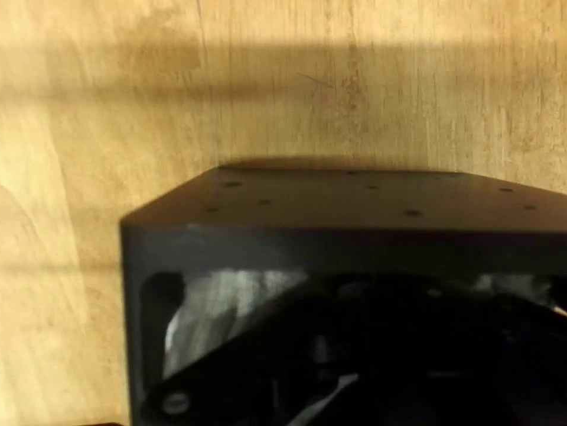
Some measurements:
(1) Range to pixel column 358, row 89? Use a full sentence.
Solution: The camera sees pixel column 358, row 89 at a depth of 21.4 cm.
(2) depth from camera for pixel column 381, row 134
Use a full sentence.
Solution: The camera's distance to pixel column 381, row 134 comes out to 21.8 cm.
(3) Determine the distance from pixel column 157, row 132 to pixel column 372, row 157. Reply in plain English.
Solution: Straight-line distance, pixel column 157, row 132 to pixel column 372, row 157: 10.8 cm.
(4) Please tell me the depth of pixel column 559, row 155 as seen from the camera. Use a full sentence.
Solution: The camera sees pixel column 559, row 155 at a depth of 22.0 cm.
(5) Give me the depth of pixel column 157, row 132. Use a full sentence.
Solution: The estimated depth of pixel column 157, row 132 from the camera is 21.9 cm.
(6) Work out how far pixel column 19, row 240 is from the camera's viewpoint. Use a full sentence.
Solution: From where the picture was taken, pixel column 19, row 240 is about 23.0 cm away.
